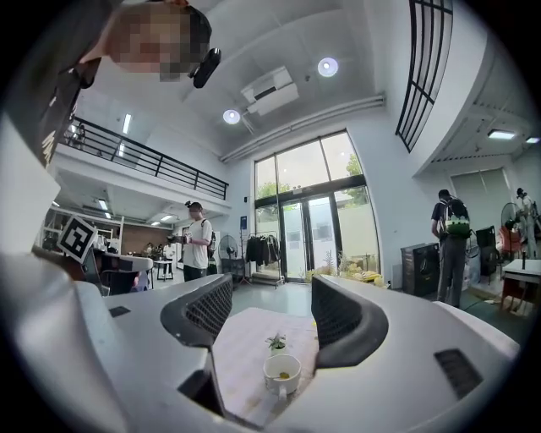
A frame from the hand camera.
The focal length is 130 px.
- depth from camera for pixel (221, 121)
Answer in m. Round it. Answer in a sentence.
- Pixel (221, 121) appears at a camera distance of 3.95 m.
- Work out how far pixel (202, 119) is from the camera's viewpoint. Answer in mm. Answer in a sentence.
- Pixel (202, 119) is at a depth of 3755 mm.
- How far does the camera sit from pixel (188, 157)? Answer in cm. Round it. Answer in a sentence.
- In camera coordinates, pixel (188, 157) has a depth of 346 cm.
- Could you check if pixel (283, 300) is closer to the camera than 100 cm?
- No
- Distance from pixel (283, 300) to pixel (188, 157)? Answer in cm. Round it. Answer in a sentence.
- Pixel (283, 300) lies at a distance from pixel (188, 157) of about 469 cm.
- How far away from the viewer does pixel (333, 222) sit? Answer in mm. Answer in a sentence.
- Looking through the camera, pixel (333, 222) is about 2987 mm away.
